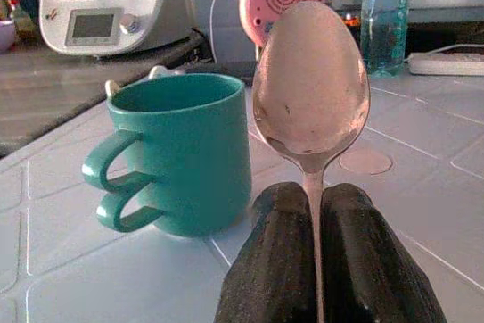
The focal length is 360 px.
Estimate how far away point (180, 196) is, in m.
0.20
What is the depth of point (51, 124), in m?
0.43
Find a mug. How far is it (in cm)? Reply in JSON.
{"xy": [182, 151], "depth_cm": 18.8}
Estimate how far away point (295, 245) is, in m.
0.07
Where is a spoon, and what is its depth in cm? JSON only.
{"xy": [312, 85], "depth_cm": 12.4}
